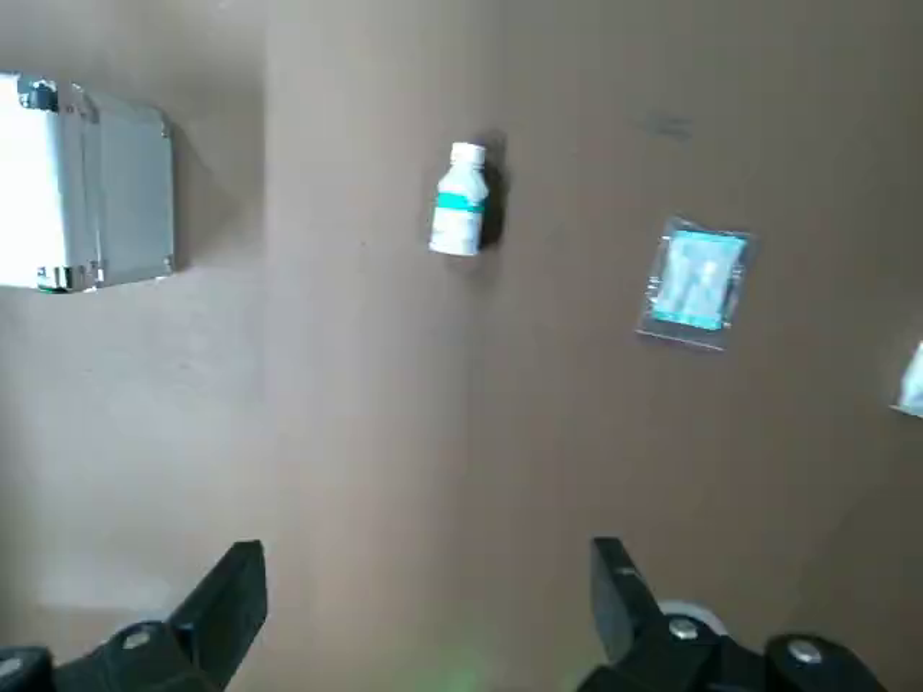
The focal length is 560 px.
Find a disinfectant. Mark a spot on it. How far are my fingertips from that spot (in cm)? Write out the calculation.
Where the fingertips would meet: at (432, 544), depth ≈ 15.6 cm
Disinfectant: at (463, 188), depth ≈ 50.0 cm
Ahead = object depth − fingertip depth = 50.0 − 15.6 = 34.4 cm
Right of the fingertips ≈ 0.9 cm
Down from the fingertips ≈ -19.8 cm
Distance = √(ahead² + right² + down²) = √(34.4² + 0.9² + (-19.8)²) = 39.7 cm
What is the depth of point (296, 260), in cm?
57.0
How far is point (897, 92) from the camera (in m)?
0.494
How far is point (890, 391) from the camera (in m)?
0.556
